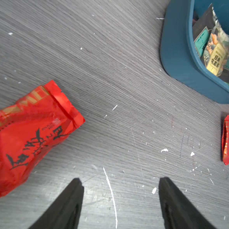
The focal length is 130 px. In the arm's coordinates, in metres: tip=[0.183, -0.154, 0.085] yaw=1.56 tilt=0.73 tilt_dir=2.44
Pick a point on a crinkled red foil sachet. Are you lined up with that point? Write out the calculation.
Crinkled red foil sachet: at (15, 141)
Where the gripper would land if it went straight down: (87, 161)
Gap right in the picture ~ -0.068 m
Gap up in the picture ~ 0.029 m
Picture right, in the arm's axes = (cos(yaw), sin(yaw)) = (cos(1.56), sin(1.56)) = (0.011, 1.000)
Picture up, in the arm's axes = (-sin(yaw), cos(yaw)) = (-1.000, 0.011)
Move = gap right * picture right + gap up * picture up = -0.068 * (0.011, 1.000) + 0.029 * (-1.000, 0.011) = (-0.030, -0.068) m
New position = tip + move = (0.183, -0.154) + (-0.030, -0.068) = (0.153, -0.222) m
Length of the move = sqrt((-0.030)**2 + (-0.068)**2) = 0.074 m
Lined up (within 0.02 m)? 0.074 >= 0.02, so no
